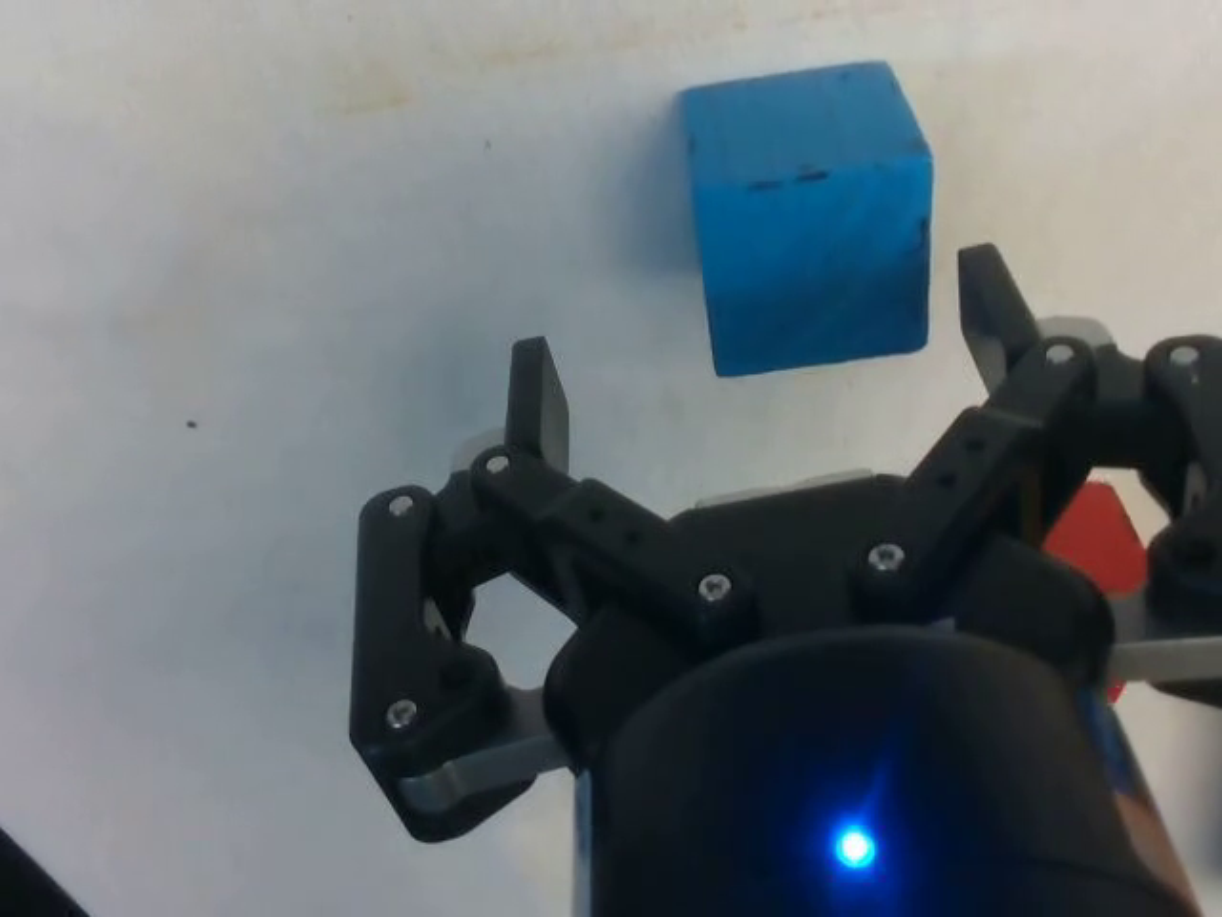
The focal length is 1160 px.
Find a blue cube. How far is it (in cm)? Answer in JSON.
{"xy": [812, 163], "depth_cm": 23.5}
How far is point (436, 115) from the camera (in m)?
0.281
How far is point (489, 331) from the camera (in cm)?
32.0
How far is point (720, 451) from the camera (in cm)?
34.7
